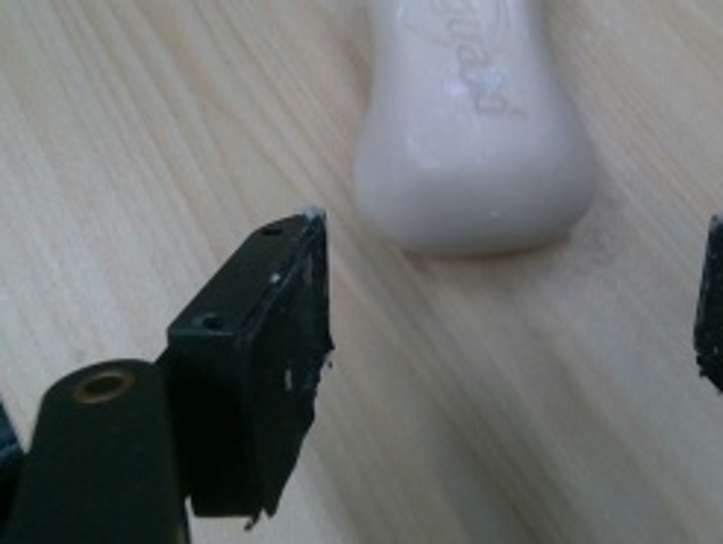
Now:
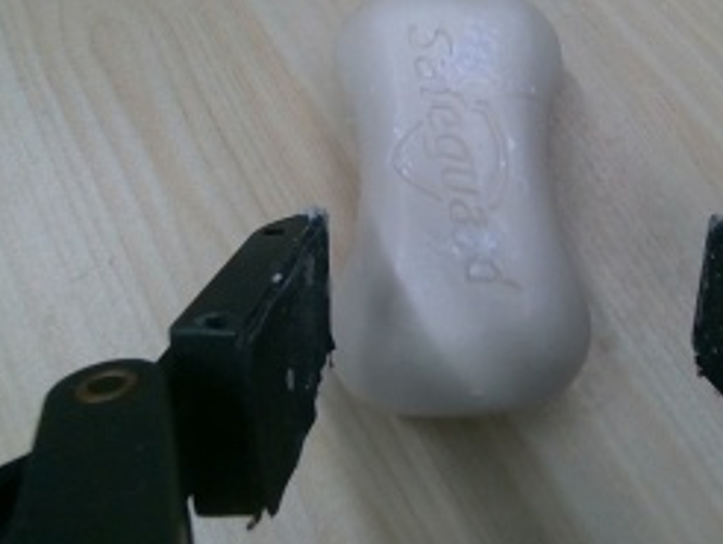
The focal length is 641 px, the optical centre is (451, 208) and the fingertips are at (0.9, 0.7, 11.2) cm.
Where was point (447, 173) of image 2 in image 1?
[453, 24]
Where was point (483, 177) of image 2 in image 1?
[486, 26]
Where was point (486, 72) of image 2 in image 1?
out of view
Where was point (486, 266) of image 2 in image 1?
[494, 98]
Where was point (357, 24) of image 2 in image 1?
out of view
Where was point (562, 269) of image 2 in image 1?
[563, 106]
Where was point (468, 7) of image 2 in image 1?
out of view
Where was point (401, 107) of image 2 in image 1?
out of view
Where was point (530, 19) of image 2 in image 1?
out of view
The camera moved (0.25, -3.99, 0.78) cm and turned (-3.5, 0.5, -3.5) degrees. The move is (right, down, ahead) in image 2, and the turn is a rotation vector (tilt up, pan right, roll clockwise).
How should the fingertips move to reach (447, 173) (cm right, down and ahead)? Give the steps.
In image 1: (453, 24)
Lens distortion: small
Corrected for the turn = (453, 24) rotated by (3.5, -0.5, 3.5) degrees = (460, -19)
Parallax in y = -19 - 173 = -192 px
Pixels from centre = -19 - 208 = -227 px
Depth = (focal length × move down - pixels from centre × move ahead) / parallax = (641 × (-3.99) - (-227) × 0.78) / (-192) = (-2557.59 - (-177.06)) / (-192) = -2380.53 / (-192) = 12.4 cm
Right of the camera = (x - centre x) × depth / focal length = (447 - 451) × 12.4 / 641 = -0.1 cm
Down from the camera = (y - centre y) × depth / focal length = (173 - 208) × 12.4 / 641 = -0.7 cm
Offset = (right, down, depth) - fingertips = (-0.1, -0.7, 12.4) - (0.9, 0.7, 11.2) = (-1.0, -1.4, 1.2) cm
Between the fingers? no
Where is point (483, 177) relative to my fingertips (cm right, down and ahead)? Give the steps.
In image 1: (486, 26)
Lens distortion: small
Corrected for the turn = (486, 26) rotated by (3.5, -0.5, 3.5) degrees = (493, -15)
Parallax in y = -15 - 177 = -192 px
Pixels from centre = -15 - 208 = -223 px
Depth = (focal length × move down - pixels from centre × move ahead) / parallax = (641 × (-3.99) - (-223) × 0.78) / (-192) = (-2557.59 - (-173.94)) / (-192) = -2383.65 / (-192) = 12.4 cm
Right of the camera = (x - centre x) × depth / focal length = (483 - 451) × 12.4 / 641 = 0.6 cm
Down from the camera = (y - centre y) × depth / focal length = (177 - 208) × 12.4 / 641 = -0.6 cm
Offset = (right, down, depth) - fingertips = (0.6, -0.6, 12.4) - (0.9, 0.7, 11.2) = (-0.3, -1.3, 1.2) cm
Between the fingers? maybe
